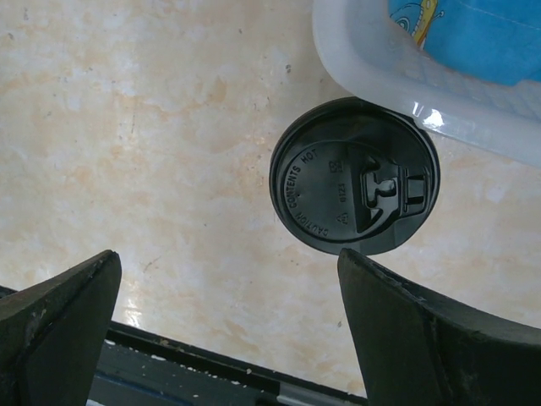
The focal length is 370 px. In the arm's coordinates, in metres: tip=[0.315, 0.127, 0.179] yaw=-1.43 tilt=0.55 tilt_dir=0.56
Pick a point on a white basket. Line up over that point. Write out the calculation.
White basket: at (528, 120)
Where the gripper would land: (281, 160)
Offset right in the image ≈ 0.119 m
Offset up in the image ≈ 0.052 m
Image right, in the arm's axes = (cos(yaw), sin(yaw)) = (cos(-1.43), sin(-1.43)) = (0.140, -0.990)
Image up, in the arm's axes = (-sin(yaw), cos(yaw)) = (0.990, 0.140)
Move = offset right * image right + offset up * image up = 0.119 * (0.140, -0.990) + 0.052 * (0.990, 0.140) = (0.068, -0.111) m
Goal = tip + move = (0.315, 0.127) + (0.068, -0.111) = (0.383, 0.016) m
Length of the move = sqrt(0.068^2 + (-0.111)^2) = 0.130 m
Lined up to begin with (within 0.02 m)? 0.130 >= 0.02, so no
